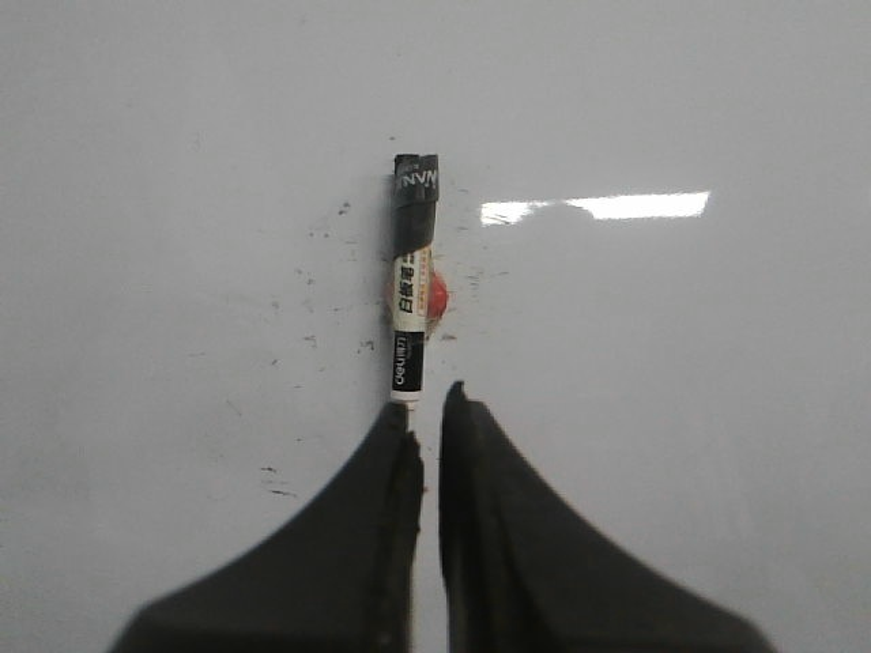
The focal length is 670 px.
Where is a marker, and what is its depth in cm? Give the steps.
Position in the image: (415, 173)
Endpoints: (394, 279), (429, 282)
Size in the image = √((429 − 394)² + (282 − 279)²) = 35 px
Actual size ≈ 1.6 cm
Distance from the camera = focal length × actual size ÷ size in the image = 670 × 1.6 ÷ 35 = 30.6 cm
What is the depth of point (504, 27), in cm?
31.8
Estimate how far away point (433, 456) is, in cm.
33.8
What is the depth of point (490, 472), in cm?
9.3
